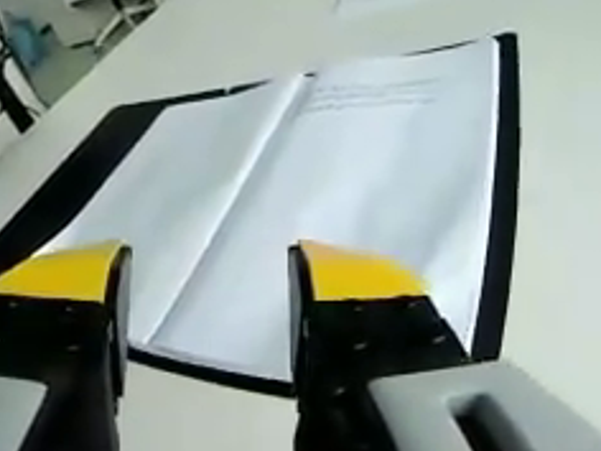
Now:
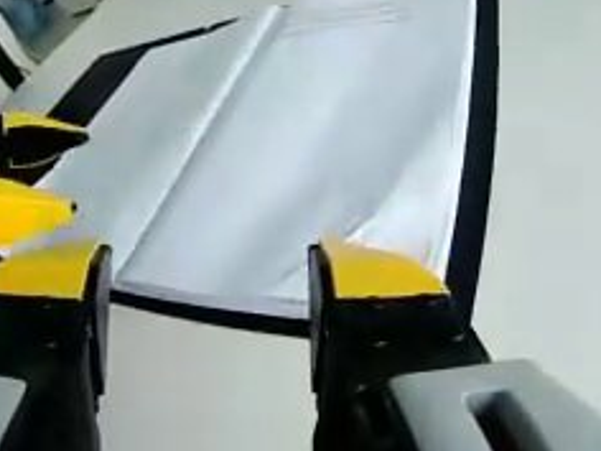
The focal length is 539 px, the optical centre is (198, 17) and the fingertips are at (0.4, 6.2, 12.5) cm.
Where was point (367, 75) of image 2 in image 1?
[398, 157]
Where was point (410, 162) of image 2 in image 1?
[439, 247]
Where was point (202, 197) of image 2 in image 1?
[232, 268]
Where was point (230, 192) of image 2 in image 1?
[261, 265]
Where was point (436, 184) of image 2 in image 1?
[463, 268]
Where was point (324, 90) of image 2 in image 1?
[355, 169]
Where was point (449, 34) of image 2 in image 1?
[474, 118]
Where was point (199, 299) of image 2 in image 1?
[229, 366]
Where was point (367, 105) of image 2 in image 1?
[397, 188]
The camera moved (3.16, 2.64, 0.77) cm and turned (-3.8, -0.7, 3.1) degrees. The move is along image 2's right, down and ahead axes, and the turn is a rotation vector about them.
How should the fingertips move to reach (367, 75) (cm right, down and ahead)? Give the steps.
In image 1: (398, 157)
Lens distortion: too large to triangulate
Depth by eye ~ 33.2 cm
Right of the camera ~ 10.8 cm
Down from the camera ~ 3.7 cm
From the fingertips = (right, down, depth) - fingertips = (10.8, 3.7, 33.2) - (0.4, 6.2, 12.5) = (10.4, -2.5, 20.7) cm
Between the fingers? no
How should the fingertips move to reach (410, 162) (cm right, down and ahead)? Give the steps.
In image 1: (439, 247)
Lens distortion: too large to triangulate
Depth by eye ~ 24.6 cm
Right of the camera ~ 10.5 cm
Down from the camera ~ 7.2 cm
From the fingertips = (right, down, depth) - fingertips = (10.5, 7.2, 24.6) - (0.4, 6.2, 12.5) = (10.1, 1.0, 12.1) cm
Between the fingers? no
